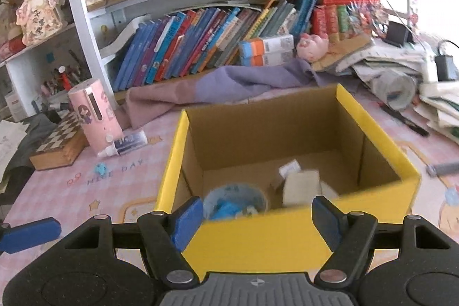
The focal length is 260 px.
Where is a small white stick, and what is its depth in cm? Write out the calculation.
Position in the image: (289, 166)
Opposite edges: (279, 175), (299, 164)
Apparent size = √((299 − 279)² + (175 − 164)²) = 23 px
True size ≈ 3.0 cm
Depth = focal length × true size ÷ apparent size = 260 × 3.0 ÷ 23 = 33.9 cm
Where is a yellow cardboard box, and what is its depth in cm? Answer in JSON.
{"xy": [264, 241], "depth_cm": 20.9}
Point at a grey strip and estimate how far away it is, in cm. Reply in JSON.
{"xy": [453, 166], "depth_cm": 34.0}
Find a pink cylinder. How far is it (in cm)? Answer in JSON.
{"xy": [94, 116], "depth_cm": 46.2}
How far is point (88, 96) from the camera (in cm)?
43.8
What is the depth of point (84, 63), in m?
0.78
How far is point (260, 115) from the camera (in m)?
0.38
